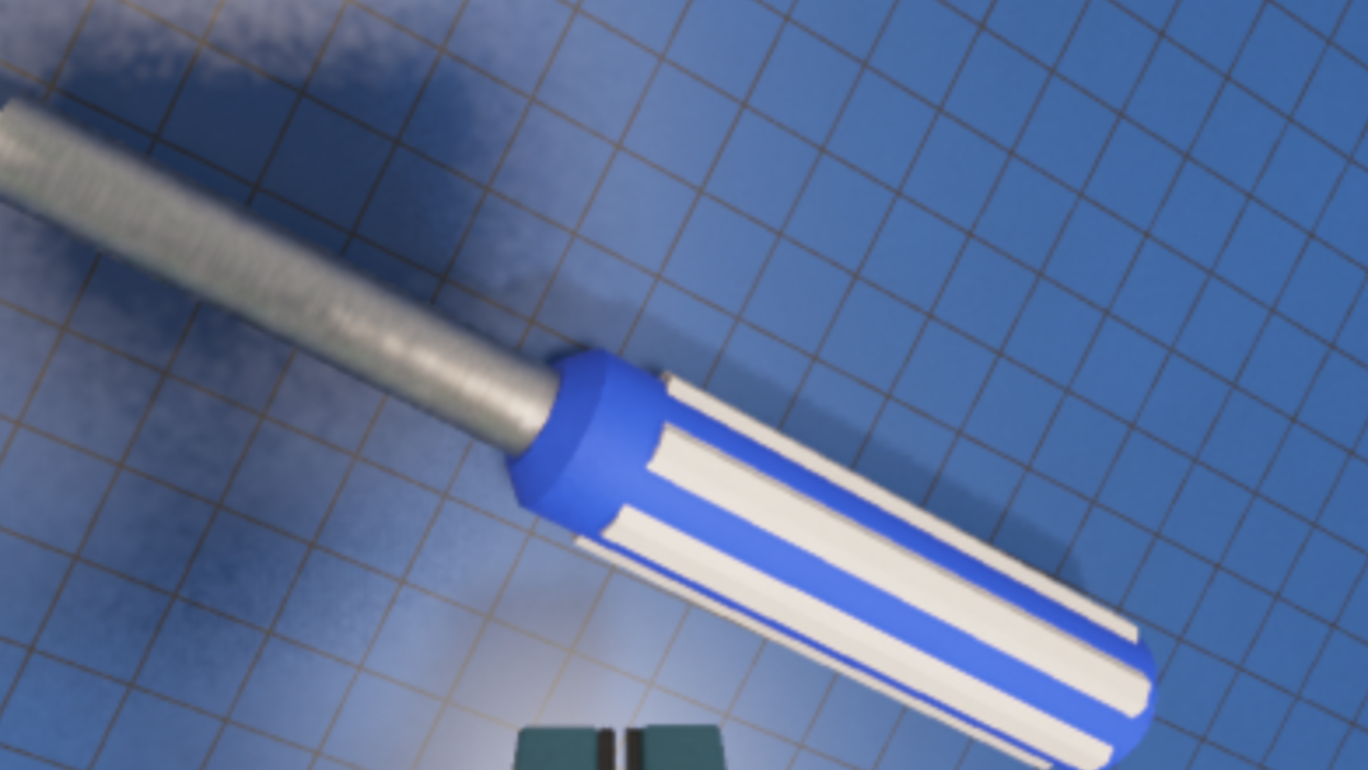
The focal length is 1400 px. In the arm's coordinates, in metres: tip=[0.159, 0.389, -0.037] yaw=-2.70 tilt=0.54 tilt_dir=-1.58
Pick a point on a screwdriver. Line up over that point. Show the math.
Screwdriver: pixel (582, 439)
Where the gripper would land: (515, 583)
Error right in the picture: about 0.004 m
Error up in the picture: about 0.019 m
Picture right, in the arm's axes = (cos(yaw), sin(yaw)) = (cos(-2.70), sin(-2.70)) = (-0.904, -0.427)
Picture up, in the arm's axes = (-sin(yaw), cos(yaw)) = (0.427, -0.904)
Move = error right * picture right + error up * picture up = 0.004 * (-0.904, -0.427) + 0.019 * (0.427, -0.904) = (0.004, -0.019) m
New position = tip + move = (0.159, 0.389) + (0.004, -0.019) = (0.163, 0.370) m
Length of the move = sqrt(0.004^2 + (-0.019)^2) = 0.019 m
Lined up before the move (within 0.02 m)? 0.019 < 0.02, so yes
